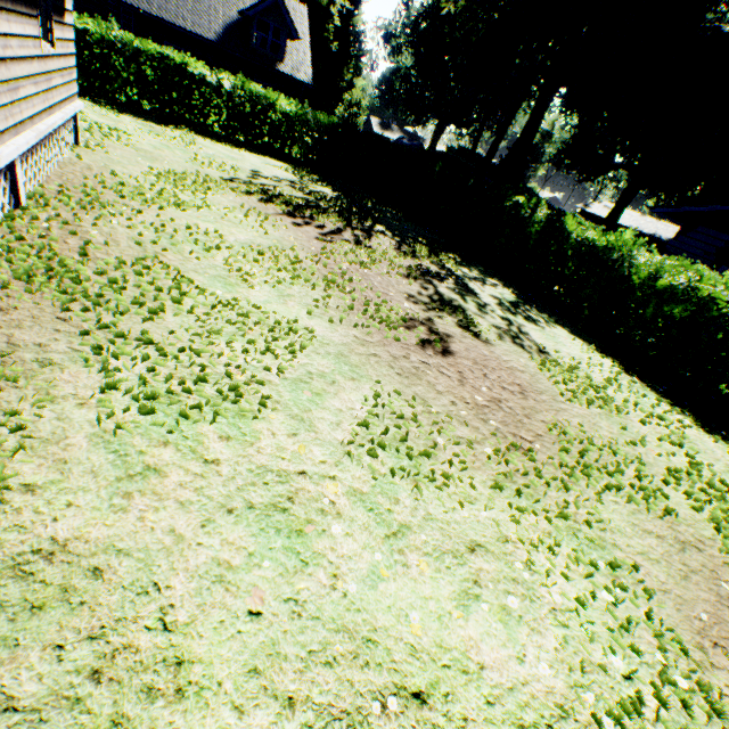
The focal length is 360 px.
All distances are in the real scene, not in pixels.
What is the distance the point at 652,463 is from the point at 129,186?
411 inches

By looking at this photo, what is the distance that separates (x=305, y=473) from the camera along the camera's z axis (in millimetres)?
3135

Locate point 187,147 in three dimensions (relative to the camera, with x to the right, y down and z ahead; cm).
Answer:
(-591, -724, 1216)

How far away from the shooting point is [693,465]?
520 cm

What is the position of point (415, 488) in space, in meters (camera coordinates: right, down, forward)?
(0.48, 1.17, 3.44)

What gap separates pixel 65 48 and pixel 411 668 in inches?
438

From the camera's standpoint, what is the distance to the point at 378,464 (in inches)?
139

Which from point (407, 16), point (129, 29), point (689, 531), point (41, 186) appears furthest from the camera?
point (407, 16)

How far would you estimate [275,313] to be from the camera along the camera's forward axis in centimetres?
519

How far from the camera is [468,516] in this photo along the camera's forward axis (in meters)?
3.34

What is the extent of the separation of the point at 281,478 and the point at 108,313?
2.72 meters

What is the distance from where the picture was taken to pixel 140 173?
852cm

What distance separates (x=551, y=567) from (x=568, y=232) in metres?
10.1

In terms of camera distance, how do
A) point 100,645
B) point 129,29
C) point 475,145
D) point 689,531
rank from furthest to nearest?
point 475,145 > point 129,29 > point 689,531 > point 100,645

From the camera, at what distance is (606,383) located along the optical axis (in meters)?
6.82

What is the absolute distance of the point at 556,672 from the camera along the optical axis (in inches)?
96.6

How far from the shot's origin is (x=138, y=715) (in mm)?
1690

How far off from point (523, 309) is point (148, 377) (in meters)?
8.73

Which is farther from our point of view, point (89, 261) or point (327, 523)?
point (89, 261)

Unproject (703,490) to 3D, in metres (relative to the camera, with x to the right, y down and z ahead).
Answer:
(4.43, 1.64, 4.76)

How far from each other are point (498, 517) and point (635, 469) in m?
2.50

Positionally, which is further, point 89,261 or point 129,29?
point 129,29

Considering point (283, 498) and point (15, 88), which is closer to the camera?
point (283, 498)
